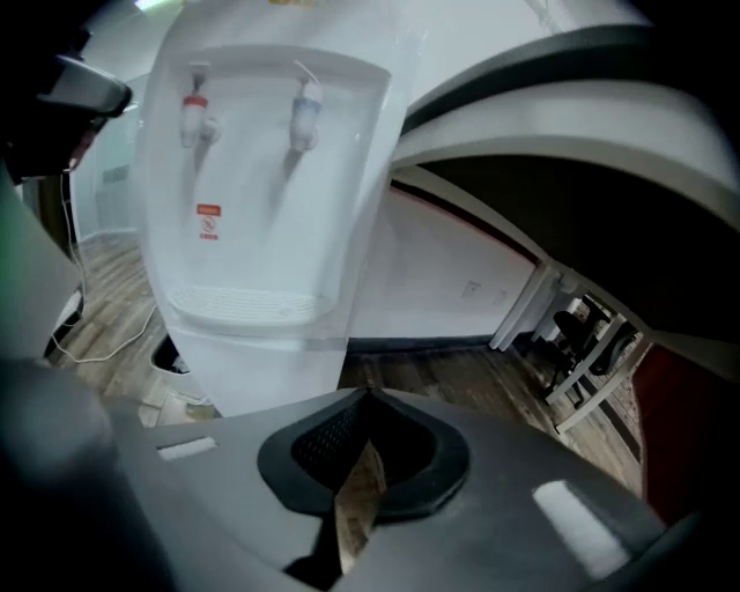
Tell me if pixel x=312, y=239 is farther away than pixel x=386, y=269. No.
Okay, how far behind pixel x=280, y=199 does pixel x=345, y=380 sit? ~0.469 m.
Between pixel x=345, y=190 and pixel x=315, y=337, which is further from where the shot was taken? Pixel x=315, y=337.
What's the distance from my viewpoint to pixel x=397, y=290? ~0.628 m.
